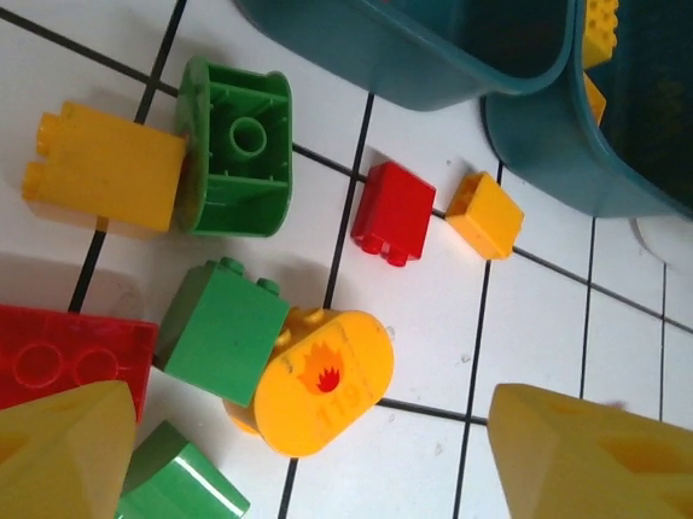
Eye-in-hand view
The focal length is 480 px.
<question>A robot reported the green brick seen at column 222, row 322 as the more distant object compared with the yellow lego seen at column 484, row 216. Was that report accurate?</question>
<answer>No</answer>
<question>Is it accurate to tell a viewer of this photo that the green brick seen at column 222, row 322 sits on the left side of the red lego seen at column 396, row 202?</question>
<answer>Yes</answer>
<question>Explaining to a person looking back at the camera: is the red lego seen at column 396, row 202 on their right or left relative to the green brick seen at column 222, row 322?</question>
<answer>Left</answer>
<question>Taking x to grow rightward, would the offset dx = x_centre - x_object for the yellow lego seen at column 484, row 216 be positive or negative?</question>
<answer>Negative</answer>
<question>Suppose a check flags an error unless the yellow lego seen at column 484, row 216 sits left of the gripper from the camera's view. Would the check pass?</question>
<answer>No</answer>
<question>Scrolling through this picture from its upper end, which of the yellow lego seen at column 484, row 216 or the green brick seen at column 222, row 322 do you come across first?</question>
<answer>The yellow lego</answer>
